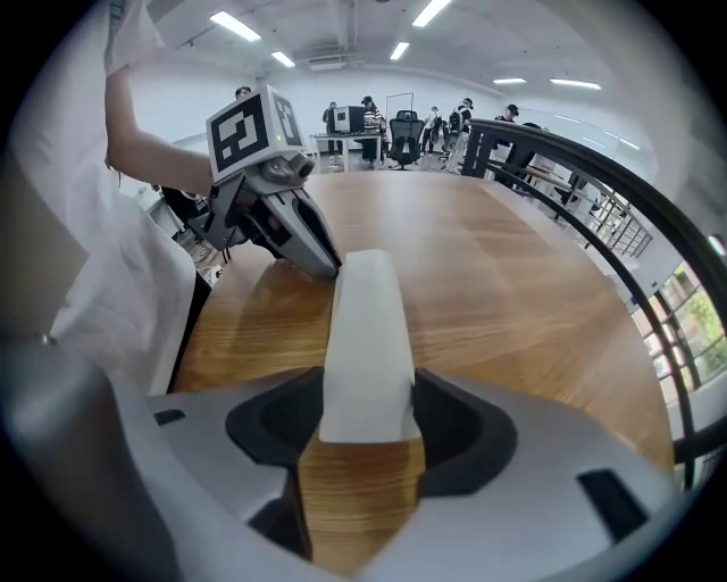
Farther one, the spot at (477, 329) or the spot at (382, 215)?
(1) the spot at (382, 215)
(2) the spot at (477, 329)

(1)

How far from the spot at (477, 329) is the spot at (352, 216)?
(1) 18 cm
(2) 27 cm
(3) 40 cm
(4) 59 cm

(2)

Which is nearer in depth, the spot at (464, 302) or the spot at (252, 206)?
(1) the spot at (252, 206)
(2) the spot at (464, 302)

(1)

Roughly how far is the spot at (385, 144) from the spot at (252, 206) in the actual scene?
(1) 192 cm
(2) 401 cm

(2)

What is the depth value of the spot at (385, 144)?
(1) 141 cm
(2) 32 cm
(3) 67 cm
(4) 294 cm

(4)

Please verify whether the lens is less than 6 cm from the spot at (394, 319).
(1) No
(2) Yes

(1)

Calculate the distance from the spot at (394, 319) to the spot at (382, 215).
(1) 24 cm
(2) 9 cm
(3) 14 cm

(1)

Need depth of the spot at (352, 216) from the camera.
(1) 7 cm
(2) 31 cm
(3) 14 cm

(2)

